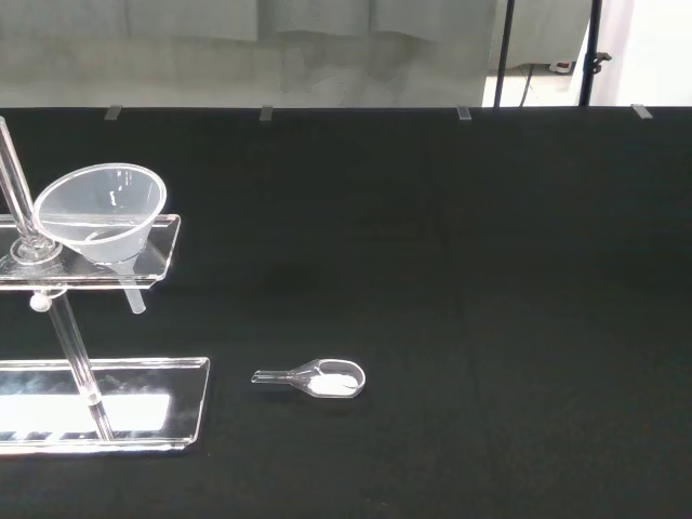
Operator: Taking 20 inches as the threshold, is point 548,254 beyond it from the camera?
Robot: Yep
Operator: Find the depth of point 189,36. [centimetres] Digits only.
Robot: 129
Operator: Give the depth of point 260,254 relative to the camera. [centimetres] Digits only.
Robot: 77
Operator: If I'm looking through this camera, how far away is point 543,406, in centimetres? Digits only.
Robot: 61
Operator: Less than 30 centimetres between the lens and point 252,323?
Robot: Nope
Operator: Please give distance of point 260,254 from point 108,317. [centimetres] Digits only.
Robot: 18
